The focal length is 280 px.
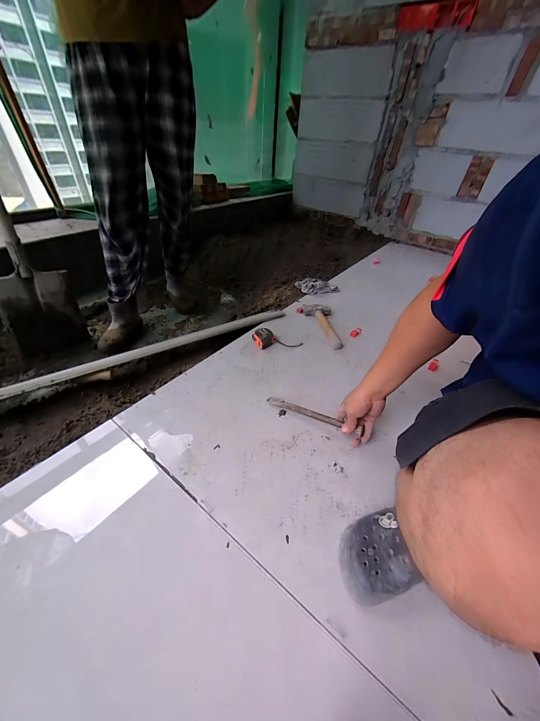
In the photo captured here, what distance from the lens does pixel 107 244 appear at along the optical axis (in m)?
0.936

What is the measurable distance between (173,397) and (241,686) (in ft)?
1.737

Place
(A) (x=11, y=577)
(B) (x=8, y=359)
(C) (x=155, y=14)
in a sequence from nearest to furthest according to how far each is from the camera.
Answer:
(A) (x=11, y=577) → (C) (x=155, y=14) → (B) (x=8, y=359)

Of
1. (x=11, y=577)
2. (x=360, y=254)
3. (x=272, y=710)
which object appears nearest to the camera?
(x=272, y=710)

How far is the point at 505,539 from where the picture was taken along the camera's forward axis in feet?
0.450

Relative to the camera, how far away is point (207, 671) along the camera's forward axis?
0.376 m

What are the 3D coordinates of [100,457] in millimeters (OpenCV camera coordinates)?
(-359, 205, 584)

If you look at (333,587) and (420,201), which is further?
(420,201)

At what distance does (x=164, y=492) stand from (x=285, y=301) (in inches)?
33.22

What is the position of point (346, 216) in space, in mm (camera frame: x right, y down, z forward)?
(583, -1093, 2098)

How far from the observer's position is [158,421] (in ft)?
2.139

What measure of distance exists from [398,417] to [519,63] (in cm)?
185.3

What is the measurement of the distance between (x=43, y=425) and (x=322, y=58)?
245.0cm

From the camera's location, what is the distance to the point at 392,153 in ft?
5.748

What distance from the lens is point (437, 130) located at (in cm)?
159.1

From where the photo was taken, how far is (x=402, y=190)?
177.2 cm

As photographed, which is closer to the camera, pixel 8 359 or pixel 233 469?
pixel 233 469

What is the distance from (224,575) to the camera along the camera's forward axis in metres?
0.448

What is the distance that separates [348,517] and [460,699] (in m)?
0.238

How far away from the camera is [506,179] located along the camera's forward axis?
1522mm

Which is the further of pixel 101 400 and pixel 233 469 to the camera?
pixel 101 400

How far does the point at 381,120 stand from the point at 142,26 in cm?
161.1

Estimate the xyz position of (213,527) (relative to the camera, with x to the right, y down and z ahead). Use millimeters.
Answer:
(-102, 299, 493)
